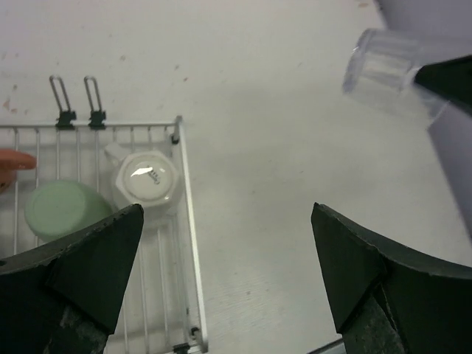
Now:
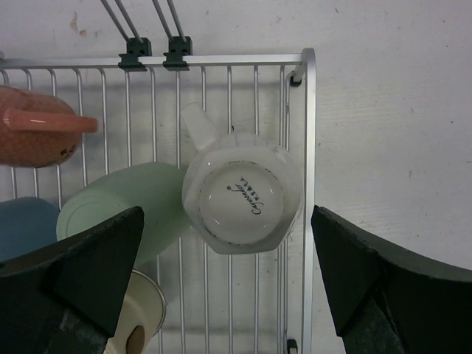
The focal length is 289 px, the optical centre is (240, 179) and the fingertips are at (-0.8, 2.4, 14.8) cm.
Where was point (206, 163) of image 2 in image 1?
[128, 158]
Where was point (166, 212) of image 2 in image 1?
[99, 212]
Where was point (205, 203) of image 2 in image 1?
[128, 178]
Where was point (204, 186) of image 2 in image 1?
[127, 170]
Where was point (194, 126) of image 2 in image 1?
[114, 150]
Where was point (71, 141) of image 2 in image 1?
[9, 177]
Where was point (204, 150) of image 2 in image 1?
[124, 158]
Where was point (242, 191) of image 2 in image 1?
[149, 173]
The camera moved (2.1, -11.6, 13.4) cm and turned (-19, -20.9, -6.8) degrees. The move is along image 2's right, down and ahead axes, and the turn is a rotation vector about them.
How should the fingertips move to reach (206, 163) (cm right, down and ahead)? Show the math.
In image 1: (128, 158)
Lens distortion: small
Corrected for the turn = (128, 158) rotated by (19, 20.9, 6.8) degrees = (244, 52)
Disparity in y = 52 − 163 = -111 px
Pixels from centre = 52 − 179 = -127 px
Depth = (focal length × move down − pixels from centre × move ahead) ÷ disparity = (289 × (-11.6) − (-127) × 13.4) ÷ (-111) = (-3352.4 − (-1701.8)) ÷ (-111) = -1650.6 ÷ (-111) = 14.9 cm
Right of the camera = (x − centre x) × depth ÷ focal length = (206 − 240) × 14.9 ÷ 289 = -1.8 cm
Down from the camera = (y − centre y) × depth ÷ focal length = (163 − 179) × 14.9 ÷ 289 = -0.8 cm
From the fingertips = (right, down, depth) − fingertips = (-1.8, -0.8, 14.9) − (-0.8, 2.4, 14.8) = (-1.0, -3.2, 0.1) cm
If I closed now, would that point be between the fingertips? no
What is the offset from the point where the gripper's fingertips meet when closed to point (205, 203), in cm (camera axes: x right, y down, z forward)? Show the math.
In image 1: (128, 178)
Lens distortion: small
Corrected for the turn = (128, 178) rotated by (19, 20.9, 6.8) degrees = (243, 74)
Disparity in y = 74 − 203 = -129 px
Pixels from centre = 74 − 179 = -105 px
Depth = (focal length × move down − pixels from centre × move ahead) ÷ disparity = (289 × (-11.6) − (-105) × 13.4) ÷ (-129) = (-3352.4 − (-1407)) ÷ (-129) = -1945.4 ÷ (-129) = 15.1 cm
Right of the camera = (x − centre x) × depth ÷ focal length = (205 − 240) × 15.1 ÷ 289 = -1.8 cm
Down from the camera = (y − centre y) × depth ÷ focal length = (203 − 179) × 15.1 ÷ 289 = 1.3 cm
From the fingertips = (right, down, depth) − fingertips = (-1.8, 1.3, 15.1) − (-0.8, 2.4, 14.8) = (-1.0, -1.1, 0.3) cm
If I closed now, would that point be between the fingertips? maybe
